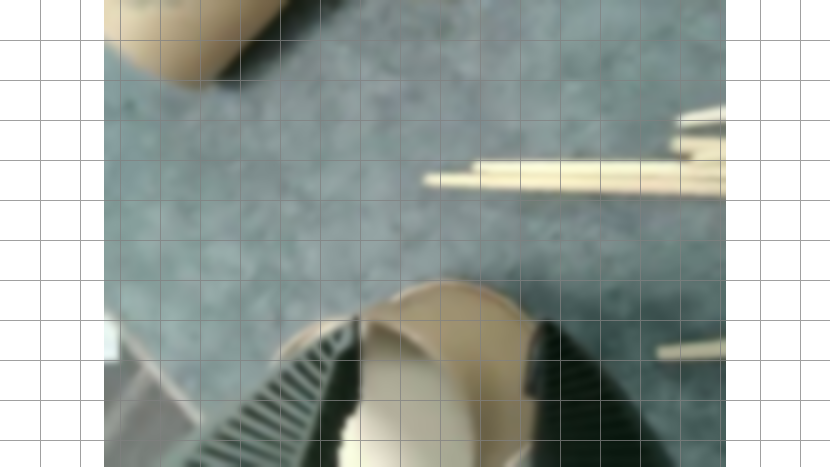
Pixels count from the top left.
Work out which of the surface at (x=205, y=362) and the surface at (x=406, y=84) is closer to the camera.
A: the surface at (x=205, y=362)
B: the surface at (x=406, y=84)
B
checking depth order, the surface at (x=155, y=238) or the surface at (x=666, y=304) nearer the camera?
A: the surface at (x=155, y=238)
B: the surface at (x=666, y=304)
B
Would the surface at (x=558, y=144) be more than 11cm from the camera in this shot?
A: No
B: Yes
B
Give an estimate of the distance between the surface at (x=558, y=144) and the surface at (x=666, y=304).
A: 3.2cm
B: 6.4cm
B
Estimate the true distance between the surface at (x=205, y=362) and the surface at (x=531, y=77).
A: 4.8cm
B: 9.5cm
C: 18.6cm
C
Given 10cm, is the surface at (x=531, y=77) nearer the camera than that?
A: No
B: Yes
A
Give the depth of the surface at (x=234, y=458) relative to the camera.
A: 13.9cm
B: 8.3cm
B
